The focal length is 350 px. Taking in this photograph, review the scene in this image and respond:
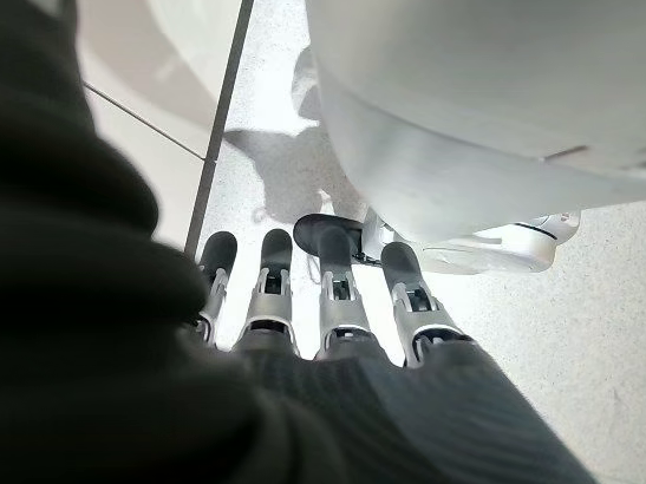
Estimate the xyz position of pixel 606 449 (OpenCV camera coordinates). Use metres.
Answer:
(0.381, 0.281, 0.519)

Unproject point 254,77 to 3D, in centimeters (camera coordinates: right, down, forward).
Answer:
(-10.6, -25.6, 53.5)

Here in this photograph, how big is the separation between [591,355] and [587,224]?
0.179 metres

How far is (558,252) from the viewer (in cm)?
54.0

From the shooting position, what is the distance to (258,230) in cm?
53.4

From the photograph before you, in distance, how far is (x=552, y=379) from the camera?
53.2 cm

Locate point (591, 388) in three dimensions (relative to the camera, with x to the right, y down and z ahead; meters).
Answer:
(0.361, 0.200, 0.525)

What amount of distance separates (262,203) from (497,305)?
1.220ft

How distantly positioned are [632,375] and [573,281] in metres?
0.143

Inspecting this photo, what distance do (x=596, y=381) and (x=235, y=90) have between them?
66.1cm

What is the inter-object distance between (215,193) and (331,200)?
180mm

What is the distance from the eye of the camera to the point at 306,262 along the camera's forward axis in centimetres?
54.6

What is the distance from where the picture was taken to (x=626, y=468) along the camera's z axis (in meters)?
0.514

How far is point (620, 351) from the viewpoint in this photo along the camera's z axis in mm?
523

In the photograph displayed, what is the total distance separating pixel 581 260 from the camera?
1.758 feet

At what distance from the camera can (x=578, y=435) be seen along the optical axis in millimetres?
524

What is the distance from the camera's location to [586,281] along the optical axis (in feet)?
1.753

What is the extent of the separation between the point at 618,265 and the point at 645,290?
4.7 centimetres
